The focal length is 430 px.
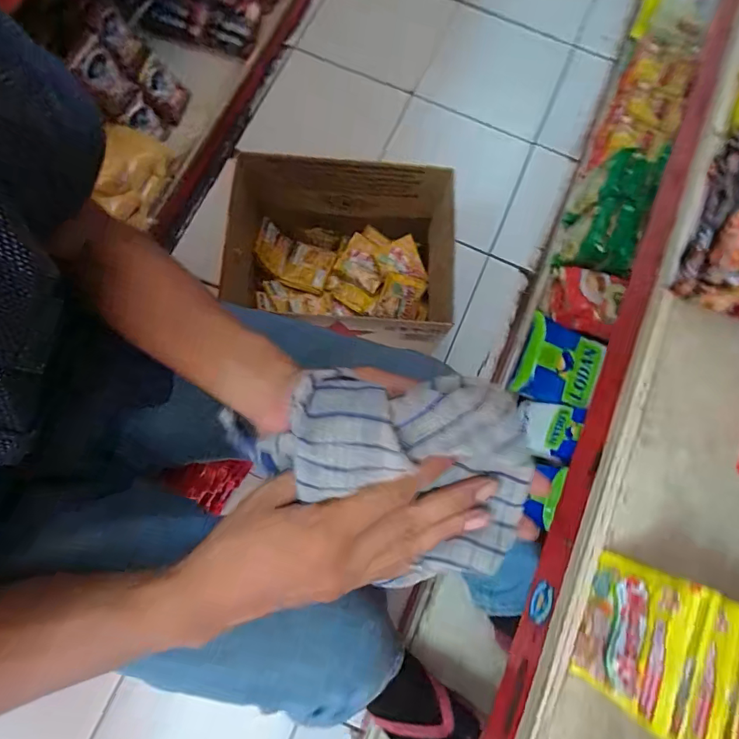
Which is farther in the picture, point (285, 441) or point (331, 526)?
point (285, 441)

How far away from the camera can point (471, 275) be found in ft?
3.075

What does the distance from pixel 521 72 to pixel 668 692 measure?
1316mm

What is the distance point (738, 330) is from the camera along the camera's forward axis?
1.276ft

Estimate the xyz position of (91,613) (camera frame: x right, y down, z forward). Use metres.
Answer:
(-0.167, 0.147, 0.258)

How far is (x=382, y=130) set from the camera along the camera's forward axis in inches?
45.00

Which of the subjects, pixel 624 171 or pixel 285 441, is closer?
pixel 285 441

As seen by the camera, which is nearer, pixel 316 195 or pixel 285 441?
pixel 285 441

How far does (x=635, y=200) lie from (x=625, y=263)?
0.348 feet

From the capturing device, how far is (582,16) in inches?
42.84

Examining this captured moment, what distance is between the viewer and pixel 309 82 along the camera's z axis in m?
1.083

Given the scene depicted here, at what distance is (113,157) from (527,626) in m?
0.926

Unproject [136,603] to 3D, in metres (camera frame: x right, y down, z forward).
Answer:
(-0.138, 0.139, 0.254)

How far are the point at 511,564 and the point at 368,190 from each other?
60.8 cm

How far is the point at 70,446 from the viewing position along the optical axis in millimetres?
374

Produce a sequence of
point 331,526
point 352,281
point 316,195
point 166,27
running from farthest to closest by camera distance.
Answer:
point 166,27 → point 352,281 → point 316,195 → point 331,526

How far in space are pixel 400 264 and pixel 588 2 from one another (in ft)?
3.085

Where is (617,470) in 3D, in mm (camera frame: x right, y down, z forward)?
(198, 81, 349)

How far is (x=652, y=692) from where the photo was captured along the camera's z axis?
0.864ft

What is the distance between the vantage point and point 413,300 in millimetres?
767

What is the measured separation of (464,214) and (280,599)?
1197 mm

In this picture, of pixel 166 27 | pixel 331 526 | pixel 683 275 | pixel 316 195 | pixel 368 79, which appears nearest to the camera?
pixel 331 526

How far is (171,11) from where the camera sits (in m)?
0.879
